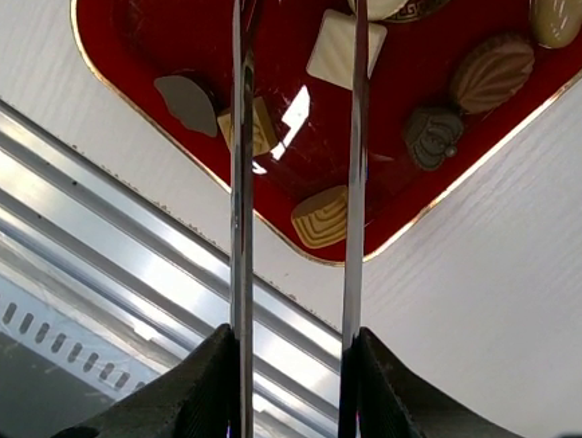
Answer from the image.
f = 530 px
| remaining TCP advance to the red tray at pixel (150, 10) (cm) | 14.3 |
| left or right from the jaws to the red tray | left |
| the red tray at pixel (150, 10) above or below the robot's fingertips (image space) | above |
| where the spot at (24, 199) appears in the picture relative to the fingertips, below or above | above |
